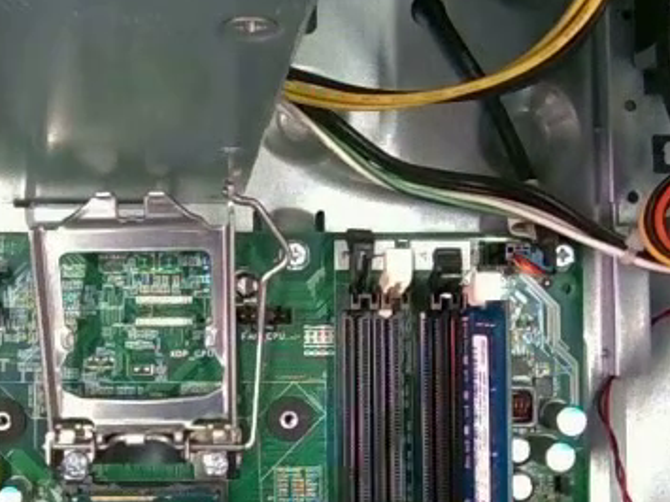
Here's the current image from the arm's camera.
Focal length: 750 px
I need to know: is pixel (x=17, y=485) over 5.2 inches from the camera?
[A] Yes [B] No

[A] Yes

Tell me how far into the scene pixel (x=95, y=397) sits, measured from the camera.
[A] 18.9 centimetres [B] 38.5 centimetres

[A] 18.9 centimetres

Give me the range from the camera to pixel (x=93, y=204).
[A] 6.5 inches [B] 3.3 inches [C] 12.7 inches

[A] 6.5 inches

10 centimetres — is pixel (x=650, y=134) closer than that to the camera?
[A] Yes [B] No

[B] No

